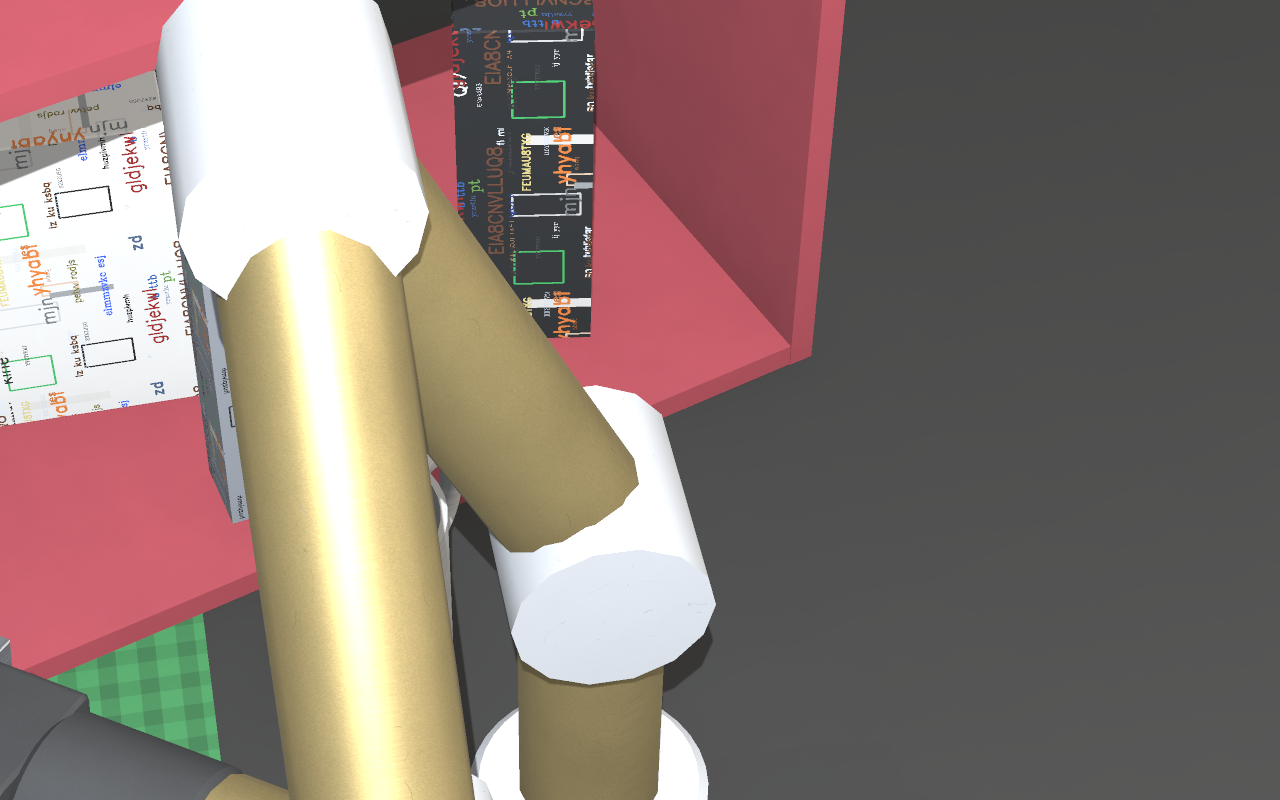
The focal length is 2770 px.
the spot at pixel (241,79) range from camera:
0.83 meters
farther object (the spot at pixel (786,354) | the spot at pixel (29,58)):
the spot at pixel (786,354)
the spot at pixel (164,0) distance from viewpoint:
1.03 meters
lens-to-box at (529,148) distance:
1.26 meters
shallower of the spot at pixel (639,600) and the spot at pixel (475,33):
the spot at pixel (639,600)
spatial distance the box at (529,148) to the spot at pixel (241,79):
0.43 meters
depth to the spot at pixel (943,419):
1.34 meters
